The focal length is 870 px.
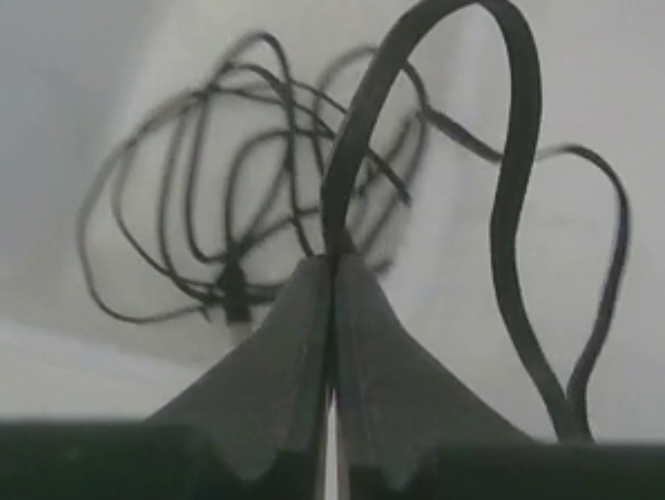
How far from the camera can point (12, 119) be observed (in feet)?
1.68

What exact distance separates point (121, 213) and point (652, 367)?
1.125 feet

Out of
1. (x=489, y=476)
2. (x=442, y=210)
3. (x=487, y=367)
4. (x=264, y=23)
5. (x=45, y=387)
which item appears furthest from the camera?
(x=264, y=23)

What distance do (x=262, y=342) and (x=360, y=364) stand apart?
1.4 cm

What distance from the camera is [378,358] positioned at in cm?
10.0

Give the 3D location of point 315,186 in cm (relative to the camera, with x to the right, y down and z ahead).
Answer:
(-1.1, -4.2, 55.8)

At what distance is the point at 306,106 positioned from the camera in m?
0.58

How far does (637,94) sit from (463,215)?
137mm

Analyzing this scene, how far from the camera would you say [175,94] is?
1.967 feet

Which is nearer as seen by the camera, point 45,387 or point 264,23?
point 45,387

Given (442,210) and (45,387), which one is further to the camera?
(45,387)

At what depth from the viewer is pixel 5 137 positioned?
20.08 inches

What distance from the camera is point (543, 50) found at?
1.866 feet

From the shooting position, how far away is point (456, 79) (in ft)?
1.35

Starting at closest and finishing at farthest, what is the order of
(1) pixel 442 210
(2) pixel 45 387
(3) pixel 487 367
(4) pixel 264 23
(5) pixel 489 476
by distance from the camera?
(5) pixel 489 476 < (1) pixel 442 210 < (3) pixel 487 367 < (2) pixel 45 387 < (4) pixel 264 23

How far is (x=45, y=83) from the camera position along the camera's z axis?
21.09 inches

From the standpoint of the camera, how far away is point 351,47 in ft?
1.93

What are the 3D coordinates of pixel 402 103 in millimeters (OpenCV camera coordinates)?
(46, -96, 564)

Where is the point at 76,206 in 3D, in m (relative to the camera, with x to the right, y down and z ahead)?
(-0.170, -0.030, 0.578)

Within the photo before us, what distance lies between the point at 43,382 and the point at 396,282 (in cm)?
28.0

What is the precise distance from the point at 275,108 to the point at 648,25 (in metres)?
0.25

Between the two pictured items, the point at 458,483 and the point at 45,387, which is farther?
the point at 45,387
